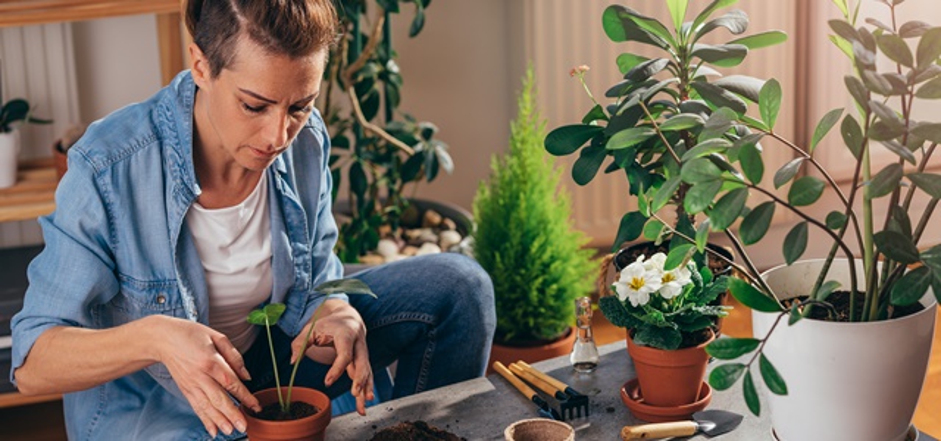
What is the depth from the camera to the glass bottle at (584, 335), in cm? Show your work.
Edge pixels: (584, 296), (584, 373)
True size across the line of sight ≈ 11.3 cm
Size in the image = 373 − 296 = 77 px
Focal length ≈ 1170 px
Depth = focal length × true size ÷ size in the image = 1170 × 11.3 ÷ 77 = 171.7 cm
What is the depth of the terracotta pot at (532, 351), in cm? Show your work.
Edge pixels: (489, 360), (576, 338)
True size across the line of sight ≈ 20.3 cm
Size in the image = √((576 − 489)² + (360 − 338)²) = 90 px
Depth = focal length × true size ÷ size in the image = 1170 × 20.3 ÷ 90 = 263.9 cm
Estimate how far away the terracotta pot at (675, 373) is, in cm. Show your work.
Edge pixels: (626, 338), (715, 338)
True size across the line of sight ≈ 11.8 cm
Size in the image = 715 − 626 = 89 px
Depth = focal length × true size ÷ size in the image = 1170 × 11.8 ÷ 89 = 155.1 cm
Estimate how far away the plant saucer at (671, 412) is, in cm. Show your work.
Edge pixels: (620, 396), (711, 400)
True size across the line of sight ≈ 12.2 cm
Size in the image = √((711 − 620)² + (400 − 396)²) = 91 px
Depth = focal length × true size ÷ size in the image = 1170 × 12.2 ÷ 91 = 156.9 cm
